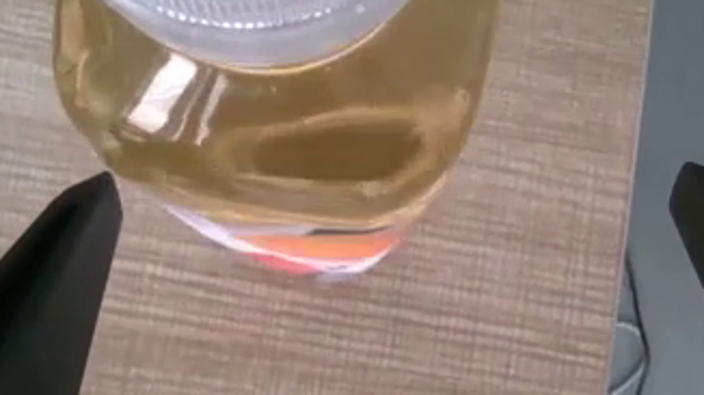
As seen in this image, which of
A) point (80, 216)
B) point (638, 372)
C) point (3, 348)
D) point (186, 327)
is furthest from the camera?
point (638, 372)

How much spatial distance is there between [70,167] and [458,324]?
0.137 m

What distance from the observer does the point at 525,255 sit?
0.772ft

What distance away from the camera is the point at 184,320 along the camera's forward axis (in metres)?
0.224

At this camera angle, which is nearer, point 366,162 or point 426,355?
point 366,162

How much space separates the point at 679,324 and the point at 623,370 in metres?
0.103

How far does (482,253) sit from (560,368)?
0.149ft

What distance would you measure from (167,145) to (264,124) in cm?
1.4

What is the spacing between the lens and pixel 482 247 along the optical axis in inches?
9.22

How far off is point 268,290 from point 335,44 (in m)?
0.166

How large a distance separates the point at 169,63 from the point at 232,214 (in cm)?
2.8

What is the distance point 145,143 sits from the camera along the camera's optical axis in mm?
88

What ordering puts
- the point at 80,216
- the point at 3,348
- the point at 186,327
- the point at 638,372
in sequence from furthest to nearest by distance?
the point at 638,372
the point at 186,327
the point at 80,216
the point at 3,348

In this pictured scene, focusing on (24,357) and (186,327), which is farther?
(186,327)

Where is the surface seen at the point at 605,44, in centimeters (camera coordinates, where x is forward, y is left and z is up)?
(24.8, -8.8, 5.3)

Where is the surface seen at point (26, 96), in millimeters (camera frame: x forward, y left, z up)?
(231, 108, 34)

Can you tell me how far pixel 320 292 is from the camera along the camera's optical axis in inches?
8.96

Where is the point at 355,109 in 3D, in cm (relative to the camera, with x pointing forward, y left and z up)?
(8.1, 0.0, 1.0)

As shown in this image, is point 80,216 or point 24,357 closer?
point 24,357

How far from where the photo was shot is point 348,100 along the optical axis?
8.0 centimetres

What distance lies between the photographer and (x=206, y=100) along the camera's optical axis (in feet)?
0.261

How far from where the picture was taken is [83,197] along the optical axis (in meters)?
0.108

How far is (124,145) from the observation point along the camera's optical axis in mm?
90
